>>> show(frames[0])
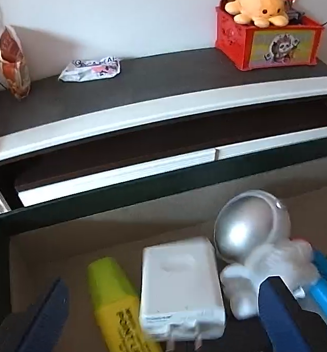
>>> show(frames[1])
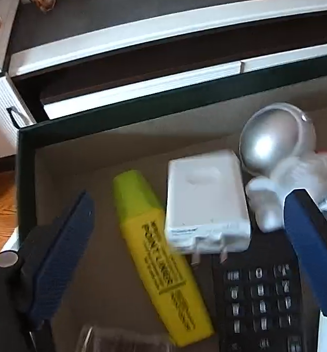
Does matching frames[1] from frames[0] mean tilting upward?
no
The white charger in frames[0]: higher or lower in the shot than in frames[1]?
lower
